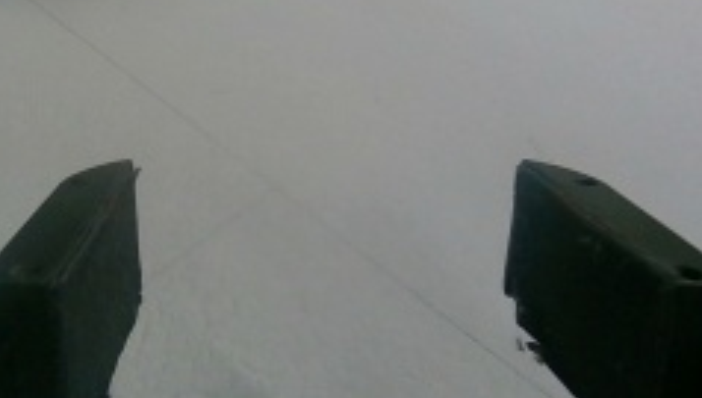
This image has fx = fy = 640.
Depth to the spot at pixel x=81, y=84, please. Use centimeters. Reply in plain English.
Looking through the camera, the spot at pixel x=81, y=84 is about 21.2 centimeters away.

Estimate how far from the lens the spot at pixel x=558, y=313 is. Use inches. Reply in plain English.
From the viewpoint of this photo, the spot at pixel x=558, y=313 is 3.5 inches away.

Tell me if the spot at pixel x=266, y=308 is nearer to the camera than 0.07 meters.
no

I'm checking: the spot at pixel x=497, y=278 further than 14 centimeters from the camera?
yes

